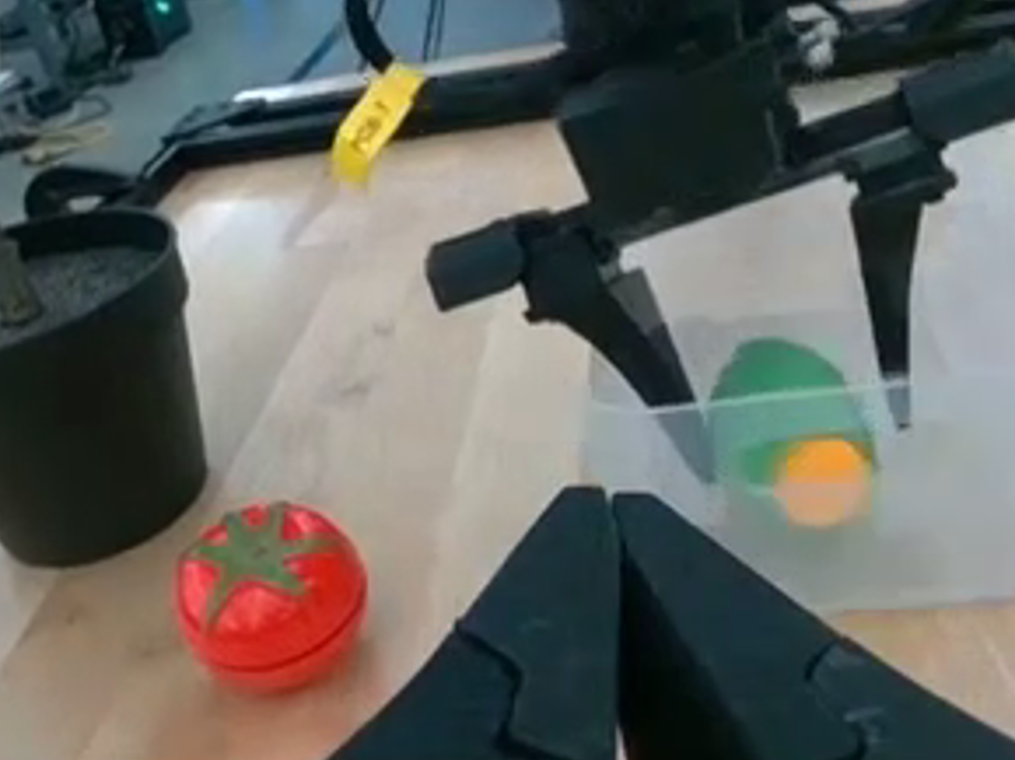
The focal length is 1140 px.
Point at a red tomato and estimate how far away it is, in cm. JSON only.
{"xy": [271, 583], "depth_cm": 31.9}
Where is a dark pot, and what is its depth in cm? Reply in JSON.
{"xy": [54, 425], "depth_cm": 37.2}
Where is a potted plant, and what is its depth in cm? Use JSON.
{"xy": [12, 348], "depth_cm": 35.1}
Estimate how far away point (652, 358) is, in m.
0.349
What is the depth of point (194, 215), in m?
0.712
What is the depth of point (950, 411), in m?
0.281
